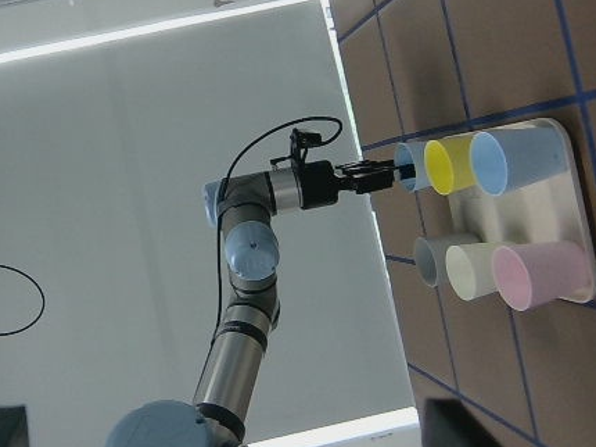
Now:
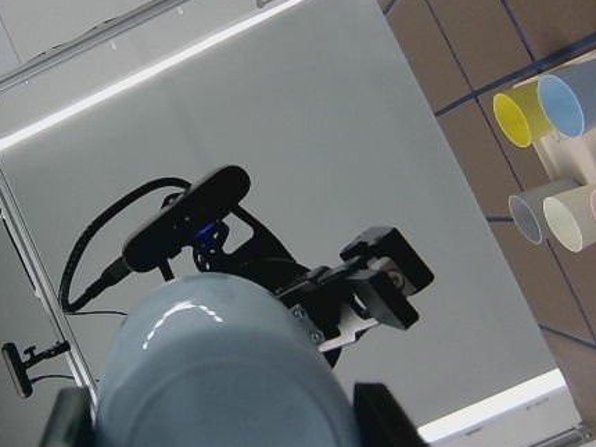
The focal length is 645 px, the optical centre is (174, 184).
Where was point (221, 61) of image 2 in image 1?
[167, 48]
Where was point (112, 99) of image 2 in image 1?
[51, 57]
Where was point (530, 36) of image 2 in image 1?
[471, 95]
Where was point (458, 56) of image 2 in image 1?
[398, 98]
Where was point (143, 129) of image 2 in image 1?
[75, 95]
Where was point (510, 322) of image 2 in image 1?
[375, 357]
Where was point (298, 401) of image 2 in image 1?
moved
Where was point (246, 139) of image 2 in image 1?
[174, 130]
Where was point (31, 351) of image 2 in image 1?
out of view
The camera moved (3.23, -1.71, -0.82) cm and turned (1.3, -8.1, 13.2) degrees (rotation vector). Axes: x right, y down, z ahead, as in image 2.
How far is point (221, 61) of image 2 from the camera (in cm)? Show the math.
In image 1: (167, 48)
Lens distortion: small
Without the rotation = (167, 48) rotated by (-1.3, 8.1, -13.2) degrees = (228, 57)
Parallax in x = 228 - 221 = 7 px, too small to triangulate
Estimated depth ≈ 256.1 cm
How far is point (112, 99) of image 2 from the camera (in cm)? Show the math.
In image 1: (51, 57)
Lens distortion: small
Without the rotation = (51, 57) rotated by (-1.3, 8.1, -13.2) degrees = (120, 95)
Parallax in x = 120 - 112 = 8 px, too small to triangulate
Estimated depth ≈ 260.8 cm
